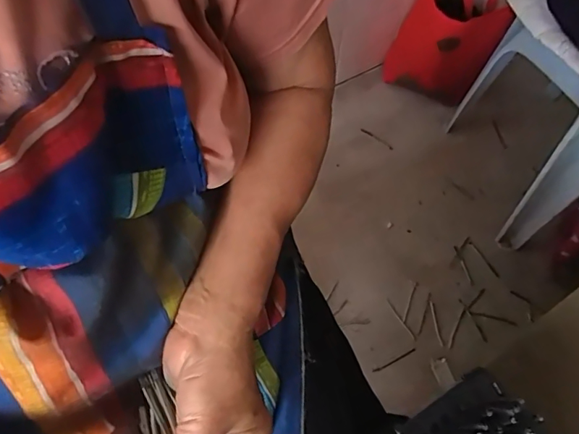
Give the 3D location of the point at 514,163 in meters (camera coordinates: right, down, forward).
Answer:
(0.563, -0.130, 1.178)

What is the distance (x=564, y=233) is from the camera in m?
1.019

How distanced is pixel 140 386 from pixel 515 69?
1259 mm

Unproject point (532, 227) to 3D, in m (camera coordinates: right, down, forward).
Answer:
(0.521, 0.025, 1.007)

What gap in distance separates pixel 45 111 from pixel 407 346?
3.038 ft

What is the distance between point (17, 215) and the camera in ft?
0.603

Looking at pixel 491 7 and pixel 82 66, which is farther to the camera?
pixel 491 7

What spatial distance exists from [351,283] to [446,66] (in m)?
0.570

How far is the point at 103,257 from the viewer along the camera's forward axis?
0.277 m

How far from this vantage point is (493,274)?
1048mm

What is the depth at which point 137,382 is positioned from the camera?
328 millimetres

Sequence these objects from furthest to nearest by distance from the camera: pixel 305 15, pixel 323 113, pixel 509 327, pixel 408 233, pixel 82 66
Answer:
pixel 408 233, pixel 509 327, pixel 323 113, pixel 305 15, pixel 82 66

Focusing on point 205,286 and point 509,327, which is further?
point 509,327

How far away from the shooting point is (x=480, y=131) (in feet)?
4.028

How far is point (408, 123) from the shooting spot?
1.227m

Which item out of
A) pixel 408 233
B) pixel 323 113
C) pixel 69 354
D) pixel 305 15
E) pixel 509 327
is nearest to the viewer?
pixel 69 354

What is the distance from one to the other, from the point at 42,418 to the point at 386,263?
849mm

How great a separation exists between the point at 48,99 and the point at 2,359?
16.6 cm

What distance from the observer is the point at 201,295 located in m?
0.312

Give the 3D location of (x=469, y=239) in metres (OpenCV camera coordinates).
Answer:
(0.418, 0.056, 1.091)

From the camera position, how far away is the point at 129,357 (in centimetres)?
31.0

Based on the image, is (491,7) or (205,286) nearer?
(205,286)

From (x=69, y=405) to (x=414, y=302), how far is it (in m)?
0.832
